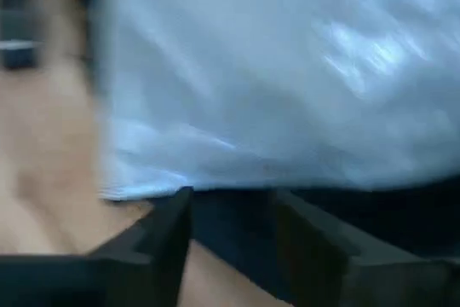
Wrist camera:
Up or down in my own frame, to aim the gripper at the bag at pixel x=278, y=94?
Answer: Up.
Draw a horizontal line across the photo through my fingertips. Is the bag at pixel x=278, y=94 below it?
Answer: No.
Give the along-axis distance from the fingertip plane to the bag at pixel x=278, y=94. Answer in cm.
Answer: 5.2 centimeters.
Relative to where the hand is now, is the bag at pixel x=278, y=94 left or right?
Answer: Right.
